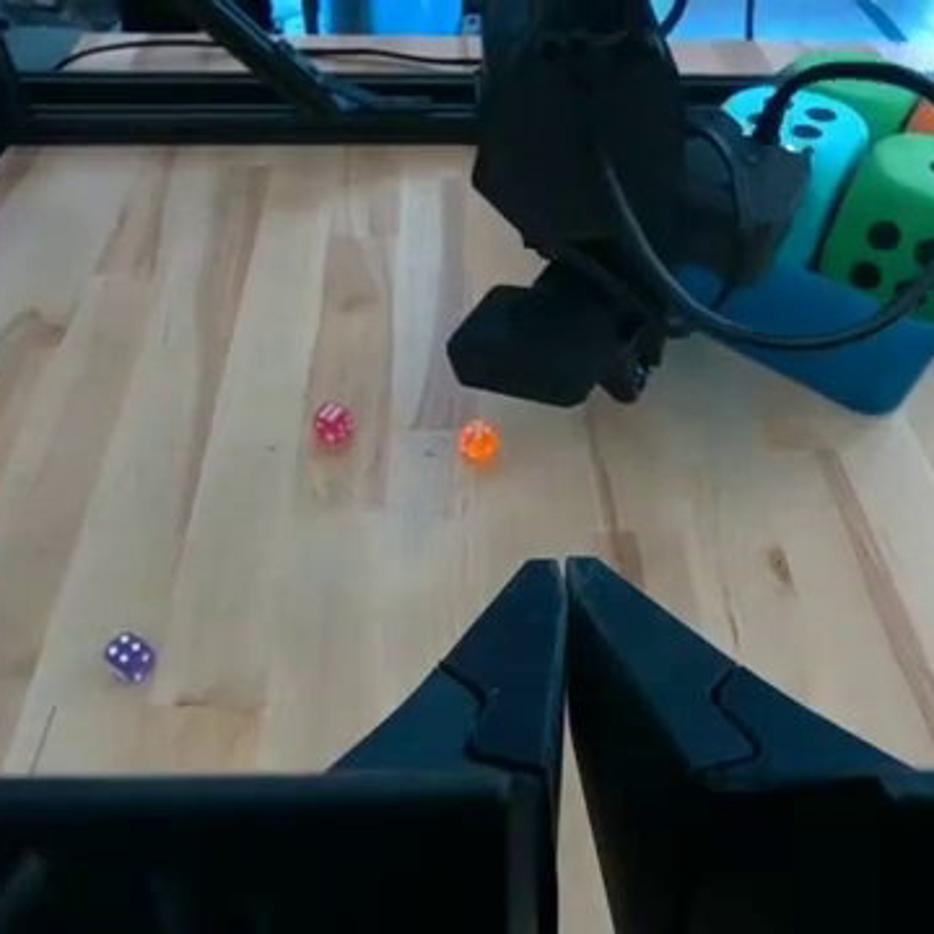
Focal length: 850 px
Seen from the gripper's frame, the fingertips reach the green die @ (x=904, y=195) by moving 19.4 centimetres to the right, 3.3 centimetres up and 35.1 centimetres forward.
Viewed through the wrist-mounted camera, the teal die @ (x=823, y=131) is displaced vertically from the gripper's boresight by 6.4 centimetres up.
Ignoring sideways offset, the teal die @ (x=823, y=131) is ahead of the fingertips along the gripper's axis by 39.5 centimetres.
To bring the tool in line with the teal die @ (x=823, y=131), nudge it right.
